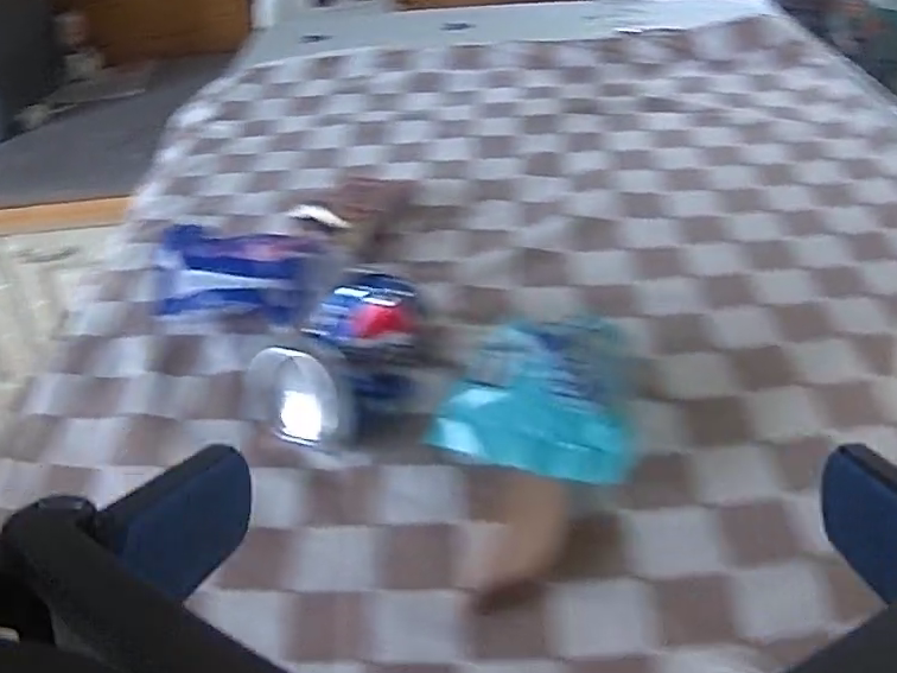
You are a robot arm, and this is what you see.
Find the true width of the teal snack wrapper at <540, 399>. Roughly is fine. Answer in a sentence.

The real-world width of the teal snack wrapper at <540, 399> is close to 9 cm.

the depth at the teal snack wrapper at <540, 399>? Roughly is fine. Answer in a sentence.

The teal snack wrapper at <540, 399> has a depth from the camera of 40 cm.

